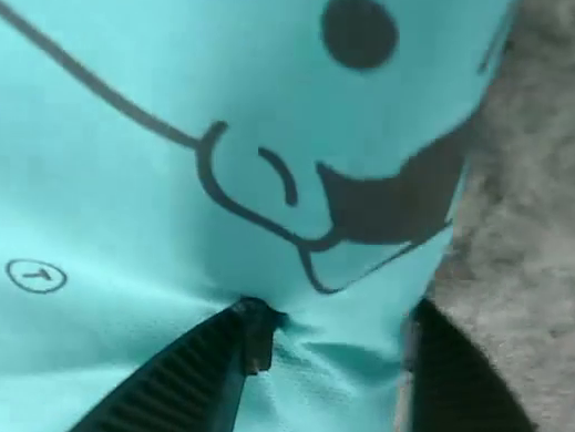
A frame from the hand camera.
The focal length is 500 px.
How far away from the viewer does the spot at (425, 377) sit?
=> Maybe 9.4 cm.
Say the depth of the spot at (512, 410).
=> The spot at (512, 410) sits about 8.6 cm away.
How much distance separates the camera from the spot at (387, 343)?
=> The camera is 12.2 cm from the spot at (387, 343).
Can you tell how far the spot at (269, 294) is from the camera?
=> About 11.4 cm from the camera.
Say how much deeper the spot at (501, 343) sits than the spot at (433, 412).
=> 4.2 cm behind.
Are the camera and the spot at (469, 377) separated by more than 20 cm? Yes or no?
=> no
